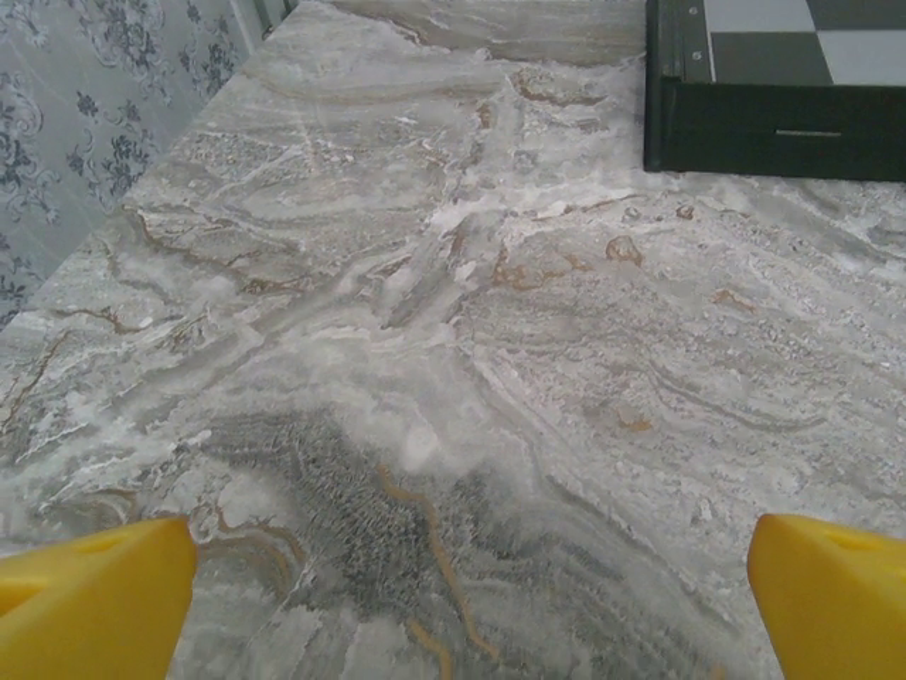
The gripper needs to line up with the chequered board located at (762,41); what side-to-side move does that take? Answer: 11.7 cm right
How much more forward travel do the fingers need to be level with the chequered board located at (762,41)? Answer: 18.1 cm
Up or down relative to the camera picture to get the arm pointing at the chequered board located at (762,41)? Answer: Up
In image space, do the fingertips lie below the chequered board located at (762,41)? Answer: Yes
